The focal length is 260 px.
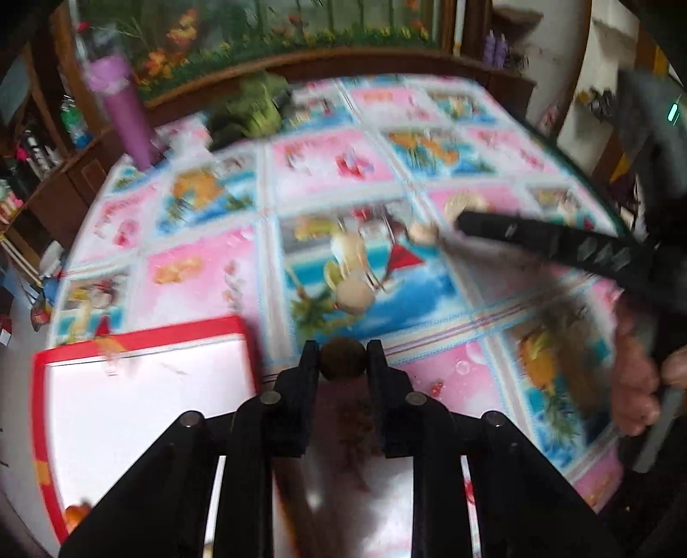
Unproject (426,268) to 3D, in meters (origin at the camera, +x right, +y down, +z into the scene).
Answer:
(0.066, -0.011, 0.197)

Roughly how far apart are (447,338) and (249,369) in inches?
5.04

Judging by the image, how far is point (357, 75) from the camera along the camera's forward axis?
0.939m

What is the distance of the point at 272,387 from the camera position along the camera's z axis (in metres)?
0.155

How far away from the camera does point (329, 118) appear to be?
0.342 m

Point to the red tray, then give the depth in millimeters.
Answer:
[142,338], 144 millimeters

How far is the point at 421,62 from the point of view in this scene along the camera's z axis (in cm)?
91.0

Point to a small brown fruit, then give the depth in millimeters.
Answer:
(342, 364), 118 millimeters

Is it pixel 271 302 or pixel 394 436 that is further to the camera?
pixel 271 302

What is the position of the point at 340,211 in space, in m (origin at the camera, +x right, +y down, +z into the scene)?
(0.000, -0.063, 0.231)

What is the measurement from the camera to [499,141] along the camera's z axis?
315mm

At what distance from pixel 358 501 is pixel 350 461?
0.028m

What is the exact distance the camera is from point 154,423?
13.1 cm

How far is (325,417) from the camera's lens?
144 millimetres

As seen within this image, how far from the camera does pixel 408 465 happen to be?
0.411ft

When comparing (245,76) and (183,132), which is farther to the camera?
(245,76)

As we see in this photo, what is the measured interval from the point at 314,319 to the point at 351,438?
0.083 metres

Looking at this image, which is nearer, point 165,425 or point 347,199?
point 165,425

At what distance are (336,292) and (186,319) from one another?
0.398ft
